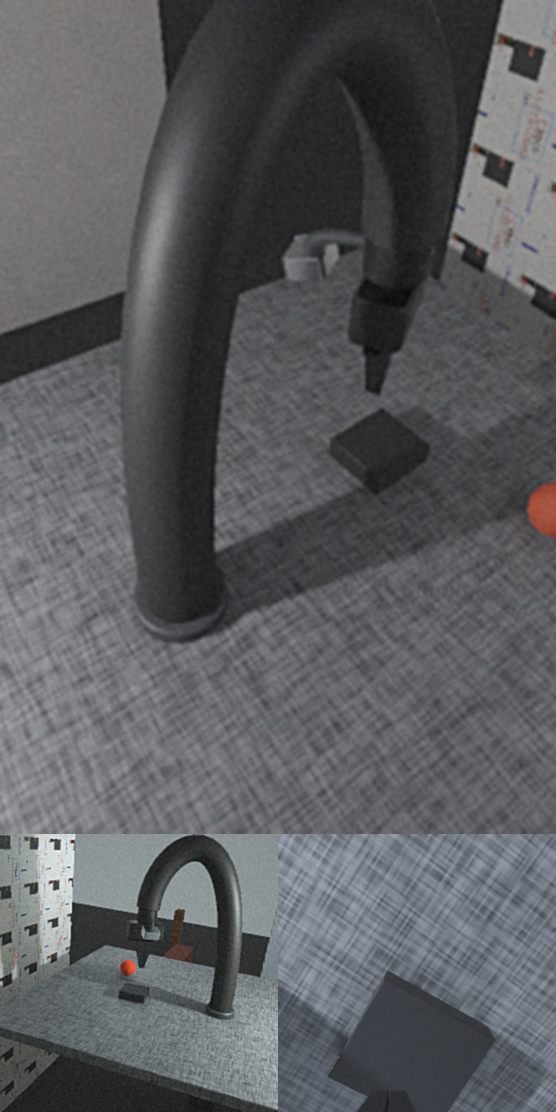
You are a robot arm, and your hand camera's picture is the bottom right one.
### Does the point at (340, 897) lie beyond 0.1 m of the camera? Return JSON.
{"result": true}

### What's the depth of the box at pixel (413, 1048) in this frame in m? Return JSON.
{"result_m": 0.214}

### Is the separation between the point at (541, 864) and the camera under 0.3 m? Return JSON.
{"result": true}

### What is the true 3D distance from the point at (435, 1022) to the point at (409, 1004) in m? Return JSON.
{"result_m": 0.021}

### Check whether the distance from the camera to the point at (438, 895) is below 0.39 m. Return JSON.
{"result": true}

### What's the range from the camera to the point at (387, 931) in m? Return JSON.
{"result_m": 0.229}

